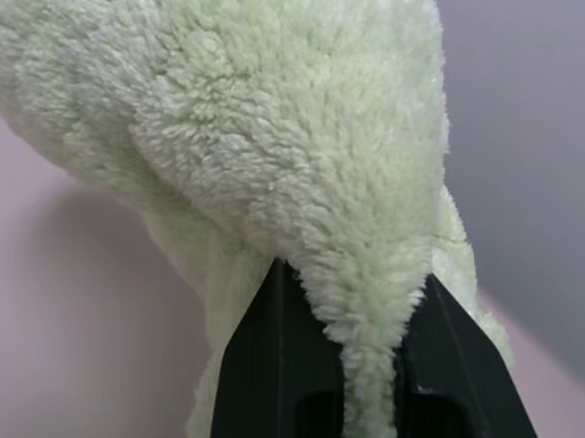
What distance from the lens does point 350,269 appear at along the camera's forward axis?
0.066m

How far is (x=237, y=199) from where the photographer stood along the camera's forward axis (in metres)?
0.075

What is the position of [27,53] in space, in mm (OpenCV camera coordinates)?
(-46, -29, 87)

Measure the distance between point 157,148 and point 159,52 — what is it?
0.047 feet

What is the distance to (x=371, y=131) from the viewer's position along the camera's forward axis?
69mm

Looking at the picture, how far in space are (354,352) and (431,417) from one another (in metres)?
0.011

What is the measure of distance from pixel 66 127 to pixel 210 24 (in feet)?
0.109

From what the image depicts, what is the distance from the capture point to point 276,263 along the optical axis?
0.072 m

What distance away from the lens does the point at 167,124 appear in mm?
75

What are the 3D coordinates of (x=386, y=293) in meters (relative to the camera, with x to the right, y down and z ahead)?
(0.012, 0.009, 0.066)

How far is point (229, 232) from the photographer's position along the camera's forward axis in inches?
3.31

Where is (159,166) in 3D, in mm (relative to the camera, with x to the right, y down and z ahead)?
(-21, -8, 81)

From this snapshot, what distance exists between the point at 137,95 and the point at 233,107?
0.016 metres

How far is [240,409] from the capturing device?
5.9 centimetres

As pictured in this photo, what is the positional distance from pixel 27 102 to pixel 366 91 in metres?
0.061

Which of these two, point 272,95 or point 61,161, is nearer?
point 272,95

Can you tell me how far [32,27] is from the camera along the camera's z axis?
0.086 m

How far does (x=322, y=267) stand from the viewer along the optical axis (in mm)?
67

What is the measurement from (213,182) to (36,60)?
0.132 ft
